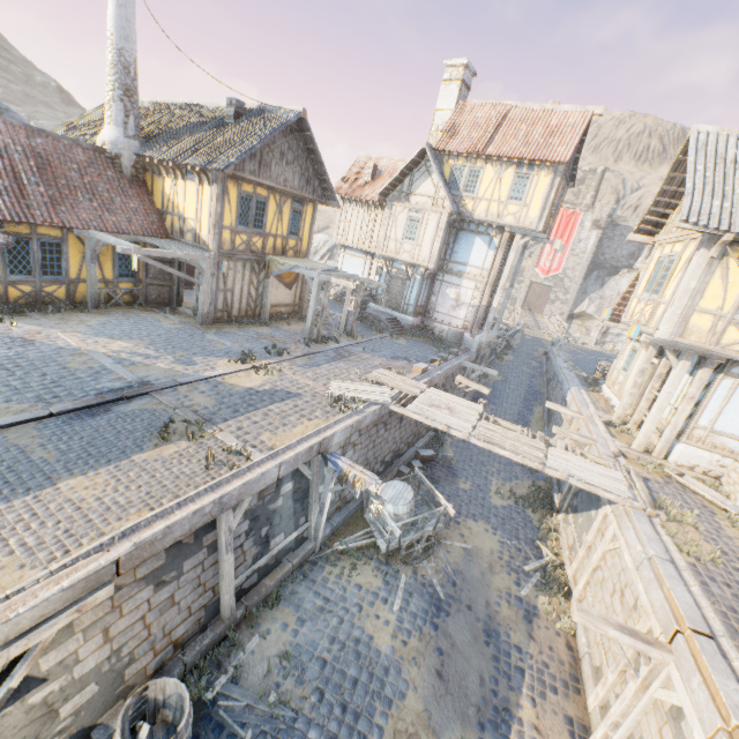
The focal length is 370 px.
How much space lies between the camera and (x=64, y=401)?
8.30 m

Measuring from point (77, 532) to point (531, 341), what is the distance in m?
33.5

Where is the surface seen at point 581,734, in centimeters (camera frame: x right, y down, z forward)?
(422, 727, 735)

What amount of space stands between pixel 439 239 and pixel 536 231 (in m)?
4.86

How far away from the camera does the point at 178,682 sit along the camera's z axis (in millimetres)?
5773

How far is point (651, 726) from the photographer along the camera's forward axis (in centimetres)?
614

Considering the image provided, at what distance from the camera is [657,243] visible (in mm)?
13312

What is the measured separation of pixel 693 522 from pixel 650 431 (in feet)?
11.9

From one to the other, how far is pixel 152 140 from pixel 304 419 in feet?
46.7

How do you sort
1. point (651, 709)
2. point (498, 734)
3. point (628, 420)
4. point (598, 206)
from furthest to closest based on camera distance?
point (598, 206), point (628, 420), point (498, 734), point (651, 709)

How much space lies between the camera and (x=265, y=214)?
16.0 meters

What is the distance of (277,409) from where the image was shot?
10.1 meters

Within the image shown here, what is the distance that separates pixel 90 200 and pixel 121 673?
1493 centimetres

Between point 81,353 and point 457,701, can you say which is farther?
point 81,353

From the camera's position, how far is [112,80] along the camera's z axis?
1405 cm

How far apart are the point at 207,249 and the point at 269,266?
110 inches

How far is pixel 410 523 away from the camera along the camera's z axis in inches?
413

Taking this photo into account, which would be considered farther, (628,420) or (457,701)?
(628,420)

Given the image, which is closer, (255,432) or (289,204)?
(255,432)

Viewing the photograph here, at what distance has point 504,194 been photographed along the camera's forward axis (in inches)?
739

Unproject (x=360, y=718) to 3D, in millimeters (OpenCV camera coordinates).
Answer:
(-159, 6429, 6801)

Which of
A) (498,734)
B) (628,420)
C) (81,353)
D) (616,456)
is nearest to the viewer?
(498,734)

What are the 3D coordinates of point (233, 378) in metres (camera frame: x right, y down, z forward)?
(-4.15, 0.27, 11.31)
